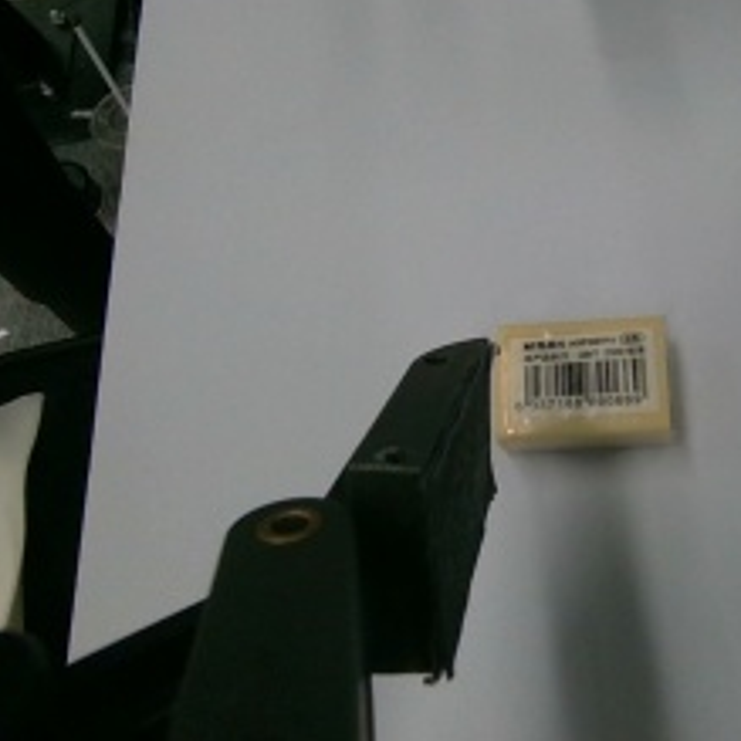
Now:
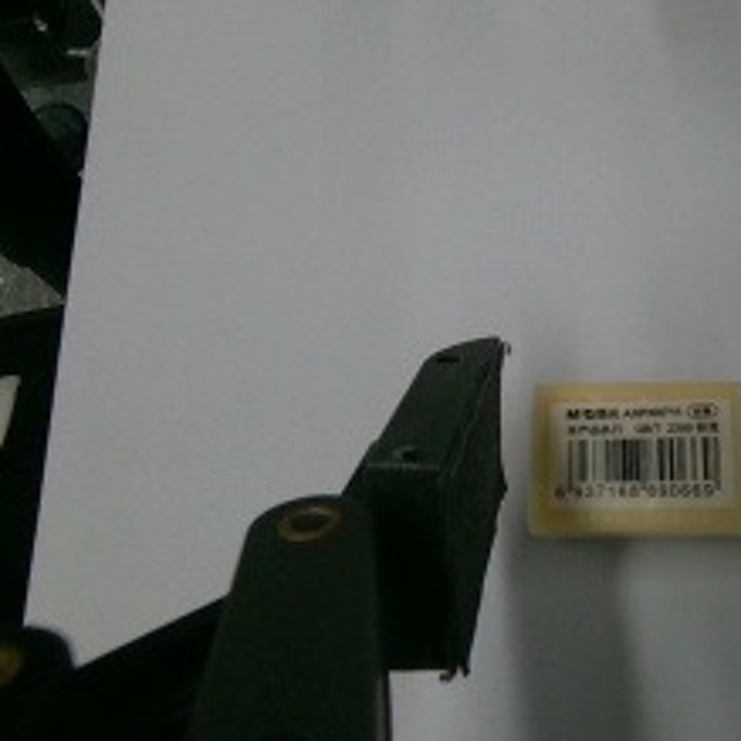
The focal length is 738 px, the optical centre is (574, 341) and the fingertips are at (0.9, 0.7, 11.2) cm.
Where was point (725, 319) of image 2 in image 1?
[655, 274]
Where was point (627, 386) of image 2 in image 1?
[572, 323]
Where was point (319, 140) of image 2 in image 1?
[319, 150]
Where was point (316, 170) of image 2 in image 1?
[317, 174]
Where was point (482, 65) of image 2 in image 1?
[452, 82]
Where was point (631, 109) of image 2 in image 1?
[575, 112]
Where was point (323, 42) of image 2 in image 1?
[321, 69]
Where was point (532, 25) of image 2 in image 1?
[493, 46]
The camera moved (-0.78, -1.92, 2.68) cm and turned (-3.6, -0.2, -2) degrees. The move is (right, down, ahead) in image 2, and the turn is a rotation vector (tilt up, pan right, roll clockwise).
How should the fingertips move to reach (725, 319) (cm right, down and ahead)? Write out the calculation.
In image 1: (655, 274)
Lens distortion: small
With the camera's turn undone = (655, 274) rotated by (3.6, 0.2, 2) degrees = (661, 230)
Disparity in y = 230 - 319 = -89 px
Pixels from centre = 230 - 341 = -111 px
Depth = (focal length × move down - pixels from centre × move ahead) / disparity = (738 × (-1.92) - (-111) × 2.68) / (-89) = (-1416.96 - (-297.48)) / (-89) = -1119.48 / (-89) = 12.6 cm
Right of the camera = (x - centre x) × depth / focal length = (725 - 574) × 12.6 / 738 = 2.6 cm
Down from the camera = (y - centre y) × depth / focal length = (319 - 341) × 12.6 / 738 = -0.4 cm
From the fingertips = (right, down, depth) - fingertips = (2.6, -0.4, 12.6) - (0.9, 0.7, 11.2) = (1.7, -1.1, 1.4) cm
Would closing now pinch that exact spot? no
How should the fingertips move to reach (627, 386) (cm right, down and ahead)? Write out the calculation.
In image 1: (572, 323)
Lens distortion: small
With the camera's turn undone = (572, 323) rotated by (3.6, 0.2, 2) degrees = (576, 276)
Disparity in y = 276 - 386 = -110 px
Pixels from centre = 276 - 341 = -65 px
Depth = (focal length × move down - pixels from centre × move ahead) / disparity = (738 × (-1.92) - (-65) × 2.68) / (-110) = (-1416.96 - (-174.2)) / (-110) = -1242.76 / (-110) = 11.3 cm
Right of the camera = (x - centre x) × depth / focal length = (627 - 574) × 11.3 / 738 = 0.8 cm
Down from the camera = (y - centre y) × depth / focal length = (386 - 341) × 11.3 / 738 = 0.7 cm
From the fingertips = (right, down, depth) - fingertips = (0.8, 0.7, 11.3) - (0.9, 0.7, 11.2) = (-0.1, 0.0, 0.1) cm
Would closing now pinch that exact spot? yes
